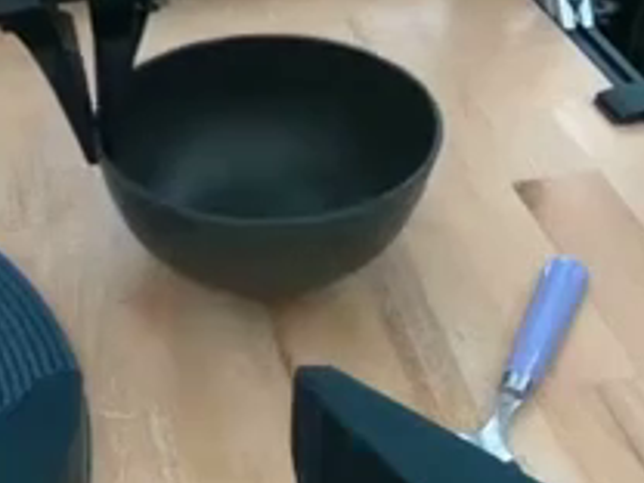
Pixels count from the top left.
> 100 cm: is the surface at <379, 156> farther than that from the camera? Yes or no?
no
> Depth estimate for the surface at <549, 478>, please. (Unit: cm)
39.6
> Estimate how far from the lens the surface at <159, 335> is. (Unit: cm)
43.2
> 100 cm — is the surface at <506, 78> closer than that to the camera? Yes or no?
yes
